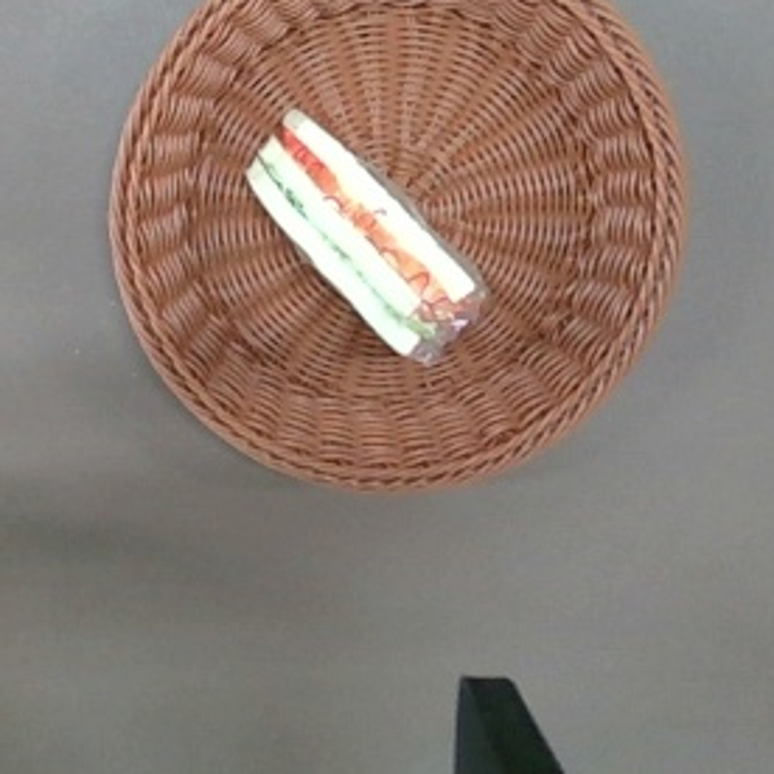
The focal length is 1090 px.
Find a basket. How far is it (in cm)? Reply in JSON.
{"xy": [556, 82], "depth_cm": 57.4}
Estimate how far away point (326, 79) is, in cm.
58.8
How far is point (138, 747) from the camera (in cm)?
69.6
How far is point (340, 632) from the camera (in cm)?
67.2
